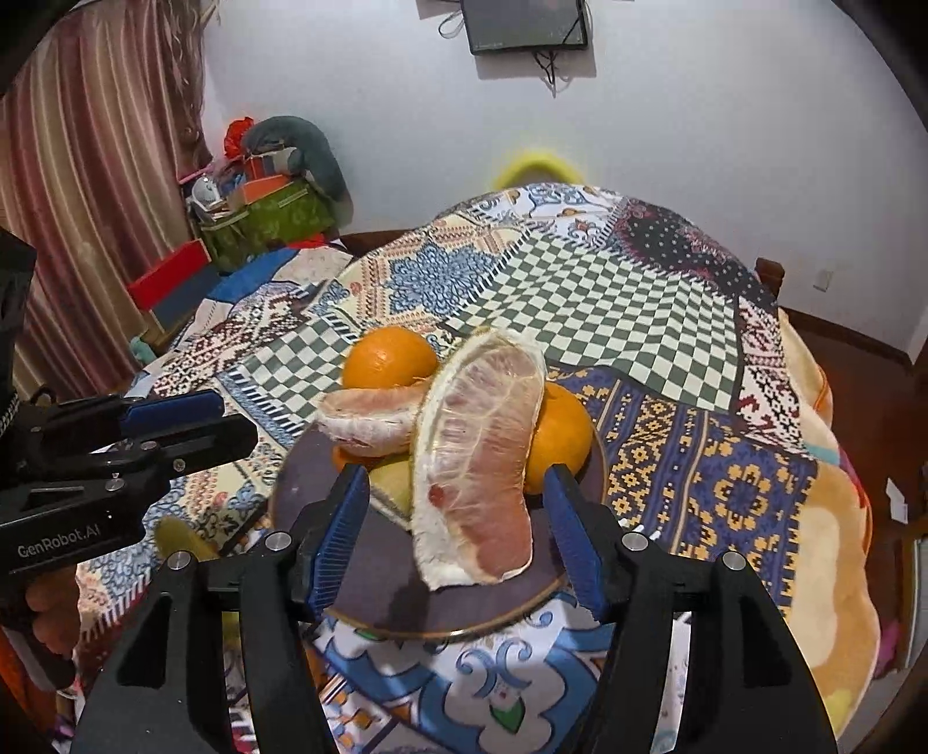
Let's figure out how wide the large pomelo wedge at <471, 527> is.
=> I'd say 2 inches.
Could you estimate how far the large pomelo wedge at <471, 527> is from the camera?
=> It's about 6 inches away.
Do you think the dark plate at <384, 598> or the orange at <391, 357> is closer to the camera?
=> The closer one is the dark plate.
